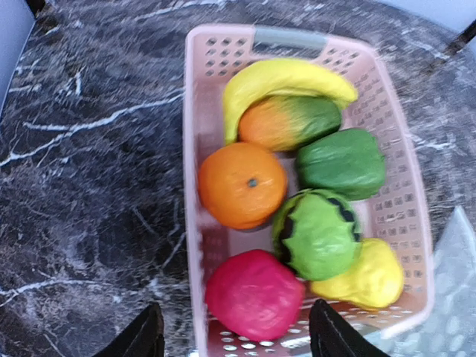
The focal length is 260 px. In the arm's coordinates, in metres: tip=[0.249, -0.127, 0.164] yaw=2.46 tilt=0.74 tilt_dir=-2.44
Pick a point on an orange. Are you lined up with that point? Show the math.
Orange: pixel (242, 178)
Spot straight below the gripper: (217, 290)
Error right in the image ~ 0.018 m
Error up in the image ~ 0.083 m
Image right, in the arm's axes = (cos(yaw), sin(yaw)) = (cos(2.46), sin(2.46)) = (-0.777, 0.630)
Image up, in the arm's axes = (-sin(yaw), cos(yaw)) = (-0.630, -0.777)
Move = error right * image right + error up * image up = 0.018 * (-0.777, 0.630) + 0.083 * (-0.630, -0.777) = (-0.066, -0.053) m
New position = tip + move = (0.249, -0.127) + (-0.066, -0.053) = (0.183, -0.180) m
Length of the move = sqrt((-0.066)**2 + (-0.053)**2) = 0.085 m
Lined up (within 0.02 m)? 0.085 >= 0.02, so no
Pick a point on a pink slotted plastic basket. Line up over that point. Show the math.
Pink slotted plastic basket: pixel (394, 216)
Spot straight below the gripper: (217, 290)
Error right in the image ~ 0.181 m
Error up in the image ~ 0.054 m
Image right, in the arm's axes = (cos(yaw), sin(yaw)) = (cos(2.46), sin(2.46)) = (-0.777, 0.630)
Image up, in the arm's axes = (-sin(yaw), cos(yaw)) = (-0.630, -0.777)
Move = error right * image right + error up * image up = 0.181 * (-0.777, 0.630) + 0.054 * (-0.630, -0.777) = (-0.175, 0.072) m
New position = tip + move = (0.249, -0.127) + (-0.175, 0.072) = (0.074, -0.055) m
Length of the move = sqrt((-0.175)**2 + 0.072**2) = 0.189 m
Lined up to begin with (within 0.02 m)? 0.189 >= 0.02, so no
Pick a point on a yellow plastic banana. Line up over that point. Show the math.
Yellow plastic banana: pixel (280, 76)
Spot straight below the gripper: (217, 290)
Error right in the image ~ 0.057 m
Error up in the image ~ 0.185 m
Image right, in the arm's axes = (cos(yaw), sin(yaw)) = (cos(2.46), sin(2.46)) = (-0.777, 0.630)
Image up, in the arm's axes = (-sin(yaw), cos(yaw)) = (-0.630, -0.777)
Move = error right * image right + error up * image up = 0.057 * (-0.777, 0.630) + 0.185 * (-0.630, -0.777) = (-0.161, -0.108) m
New position = tip + move = (0.249, -0.127) + (-0.161, -0.108) = (0.088, -0.235) m
Length of the move = sqrt((-0.161)**2 + (-0.108)**2) = 0.194 m
Lined up to begin with (within 0.02 m)? 0.194 >= 0.02, so no
